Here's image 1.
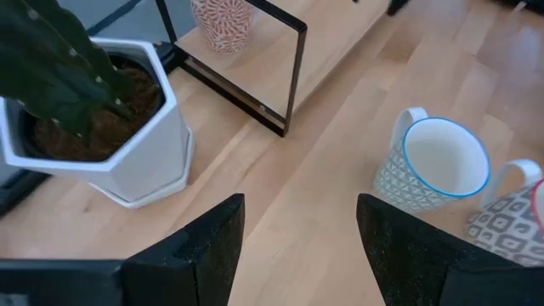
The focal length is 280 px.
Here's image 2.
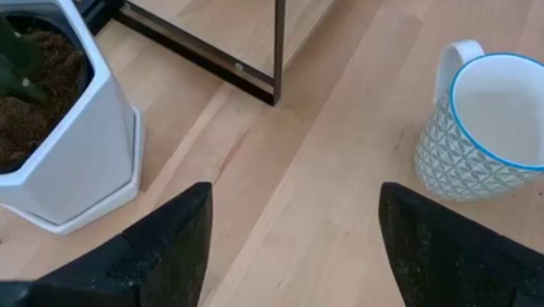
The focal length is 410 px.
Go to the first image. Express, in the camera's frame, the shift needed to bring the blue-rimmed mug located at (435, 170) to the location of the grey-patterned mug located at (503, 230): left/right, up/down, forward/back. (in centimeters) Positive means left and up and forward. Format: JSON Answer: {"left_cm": -5.1, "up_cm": -5.9, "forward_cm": -3.2}
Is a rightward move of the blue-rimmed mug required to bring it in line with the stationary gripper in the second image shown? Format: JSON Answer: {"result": false}
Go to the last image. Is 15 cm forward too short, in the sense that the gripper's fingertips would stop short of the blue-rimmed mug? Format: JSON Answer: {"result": true}
